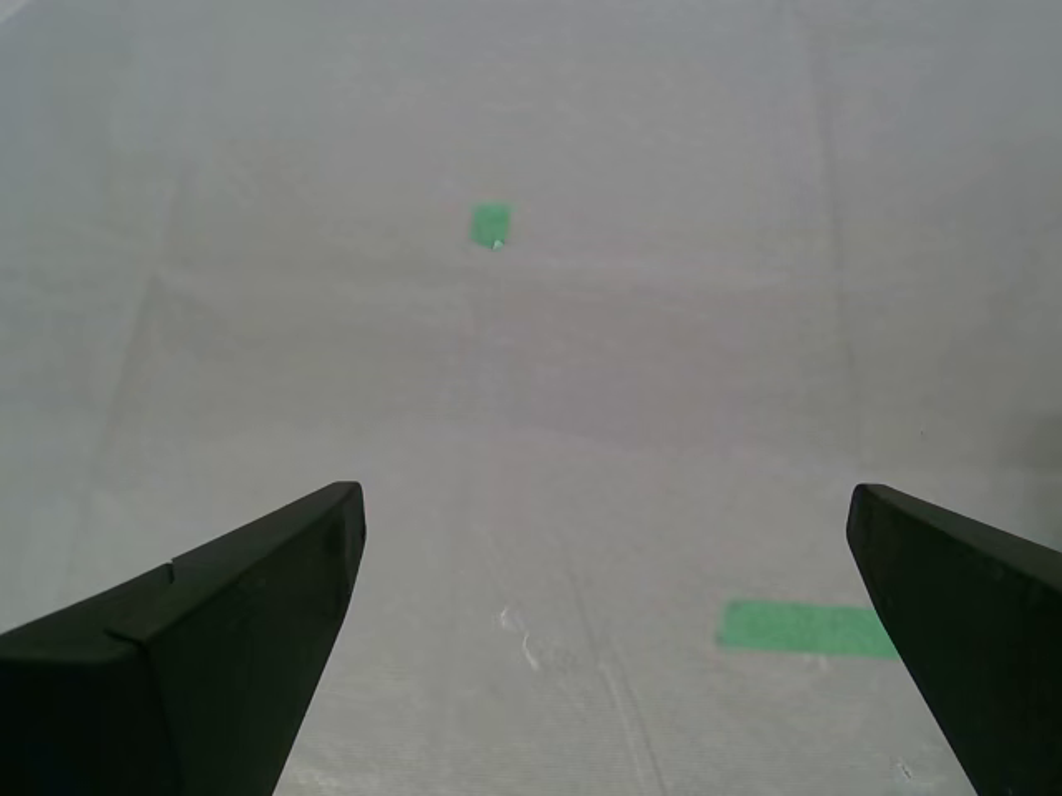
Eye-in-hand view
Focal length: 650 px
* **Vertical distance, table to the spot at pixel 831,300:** 0.0 cm
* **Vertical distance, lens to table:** 27.3 cm
